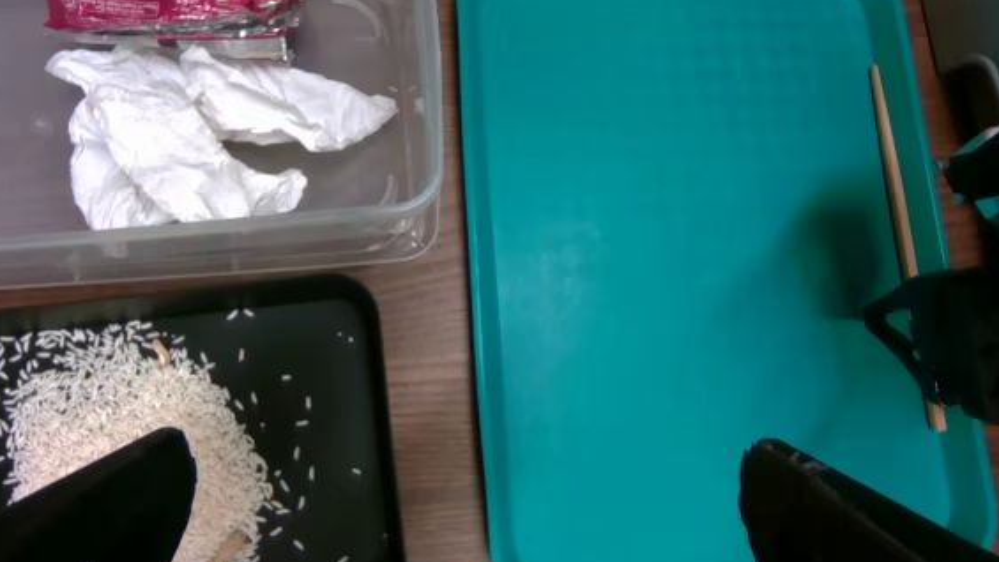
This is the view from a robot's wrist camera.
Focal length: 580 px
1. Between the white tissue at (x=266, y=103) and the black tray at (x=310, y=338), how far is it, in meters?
I'd say 0.129 meters.
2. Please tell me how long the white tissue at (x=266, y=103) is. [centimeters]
Maybe 9.8 centimeters.
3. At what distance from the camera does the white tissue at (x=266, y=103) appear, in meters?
I'd say 0.298 meters.
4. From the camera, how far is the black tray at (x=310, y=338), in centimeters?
Looks like 32.3 centimeters.
